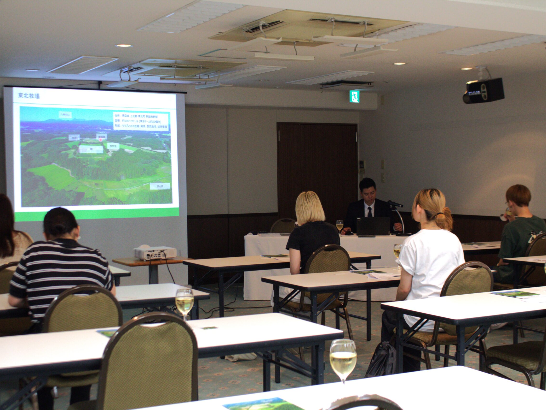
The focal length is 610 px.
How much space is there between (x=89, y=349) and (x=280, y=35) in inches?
149

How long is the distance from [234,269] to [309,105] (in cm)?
483

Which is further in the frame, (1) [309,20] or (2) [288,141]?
(2) [288,141]

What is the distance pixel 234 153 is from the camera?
9166 mm

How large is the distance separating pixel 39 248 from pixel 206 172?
5963 mm

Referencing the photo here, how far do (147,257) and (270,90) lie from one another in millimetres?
4167

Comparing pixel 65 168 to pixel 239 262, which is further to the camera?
pixel 65 168

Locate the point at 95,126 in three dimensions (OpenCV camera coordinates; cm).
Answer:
(-221, -97, 751)

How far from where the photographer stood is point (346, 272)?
15.3 feet

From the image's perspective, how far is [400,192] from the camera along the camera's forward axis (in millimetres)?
9485

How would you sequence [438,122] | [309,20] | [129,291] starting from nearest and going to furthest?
[129,291], [309,20], [438,122]

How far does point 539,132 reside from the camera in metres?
7.28

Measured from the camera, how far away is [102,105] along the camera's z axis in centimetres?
757

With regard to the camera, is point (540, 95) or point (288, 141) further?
point (288, 141)

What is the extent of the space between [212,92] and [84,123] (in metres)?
1.94

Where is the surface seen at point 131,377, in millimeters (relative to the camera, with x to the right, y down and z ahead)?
(-514, 627, 2197)

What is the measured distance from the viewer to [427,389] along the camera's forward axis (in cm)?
187

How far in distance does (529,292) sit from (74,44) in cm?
443

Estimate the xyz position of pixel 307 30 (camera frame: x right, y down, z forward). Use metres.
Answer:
(0.30, -1.50, 5.24)

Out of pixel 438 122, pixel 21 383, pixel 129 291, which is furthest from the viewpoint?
pixel 438 122

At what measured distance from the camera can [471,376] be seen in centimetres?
203

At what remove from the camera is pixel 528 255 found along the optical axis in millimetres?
5626

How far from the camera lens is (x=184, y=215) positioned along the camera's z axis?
26.3ft
